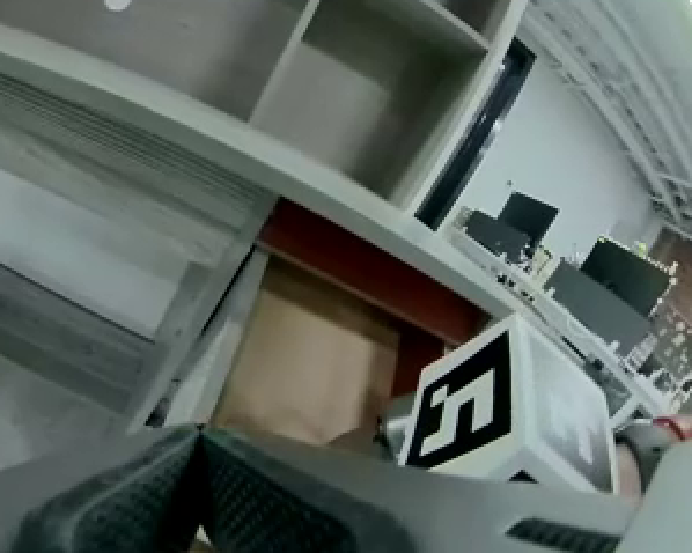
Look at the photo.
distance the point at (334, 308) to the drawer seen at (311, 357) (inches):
2.1
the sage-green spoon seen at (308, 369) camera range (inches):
sage-green spoon not found
